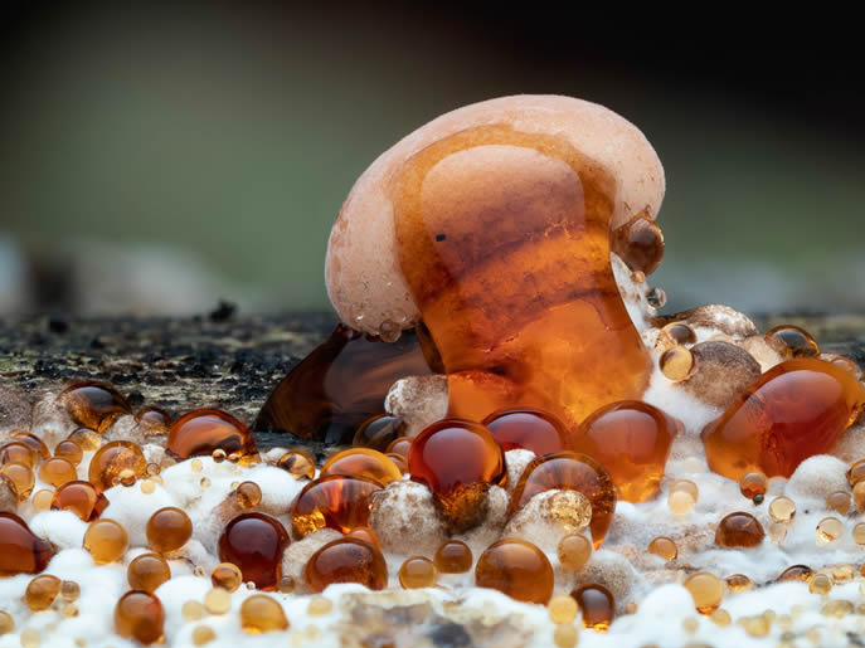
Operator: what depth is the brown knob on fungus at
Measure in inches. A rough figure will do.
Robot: 2 inches.
